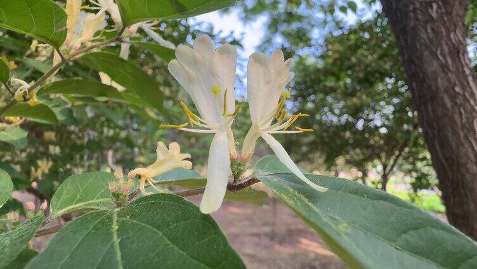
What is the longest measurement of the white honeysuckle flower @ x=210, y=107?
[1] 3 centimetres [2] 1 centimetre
1

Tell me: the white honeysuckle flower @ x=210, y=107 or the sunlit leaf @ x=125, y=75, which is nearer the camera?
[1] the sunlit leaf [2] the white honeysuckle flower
2

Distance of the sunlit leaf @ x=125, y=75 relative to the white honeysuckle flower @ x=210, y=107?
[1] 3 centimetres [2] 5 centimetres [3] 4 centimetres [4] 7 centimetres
2

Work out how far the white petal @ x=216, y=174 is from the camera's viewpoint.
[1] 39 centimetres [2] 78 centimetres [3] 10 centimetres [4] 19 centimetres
3

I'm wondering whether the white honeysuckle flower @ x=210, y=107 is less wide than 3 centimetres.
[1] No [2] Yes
2

